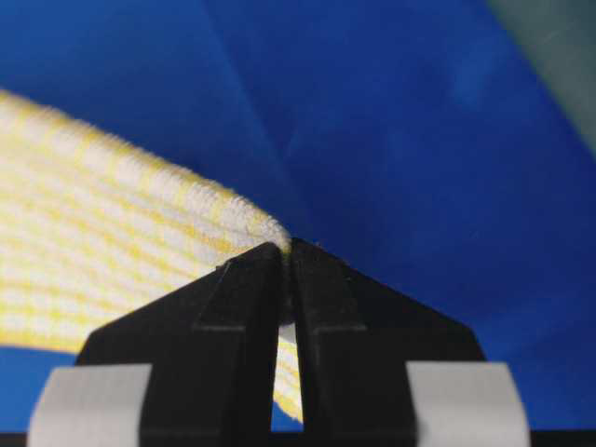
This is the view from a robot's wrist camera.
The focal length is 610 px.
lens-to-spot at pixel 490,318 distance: 29 cm
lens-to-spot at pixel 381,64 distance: 34 cm
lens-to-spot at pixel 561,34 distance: 31 cm
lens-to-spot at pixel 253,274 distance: 12 cm
